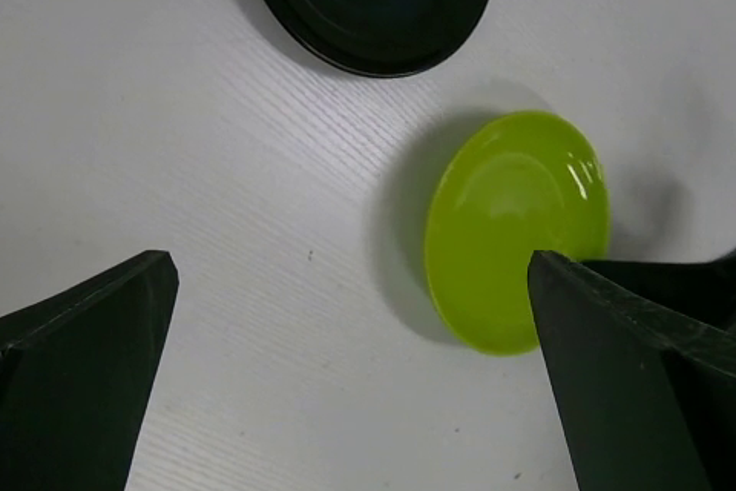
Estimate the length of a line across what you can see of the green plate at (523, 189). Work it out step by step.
Physical size ≈ 14.5 cm
Edges: (445, 320), (580, 135)
Apparent size = √((580 − 445)² + (320 − 135)²) = 229 px
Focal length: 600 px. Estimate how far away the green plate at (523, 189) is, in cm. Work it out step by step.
Depth = focal length × physical size / apparent size = 600 × 14.5 / 229 = 38.0 cm
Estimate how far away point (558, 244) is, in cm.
39.7
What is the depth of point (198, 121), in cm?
29.6
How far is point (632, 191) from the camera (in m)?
0.44
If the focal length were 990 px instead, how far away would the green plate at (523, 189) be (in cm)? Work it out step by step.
Depth = focal length × physical size / apparent size = 990 × 14.5 / 229 = 62.7 cm
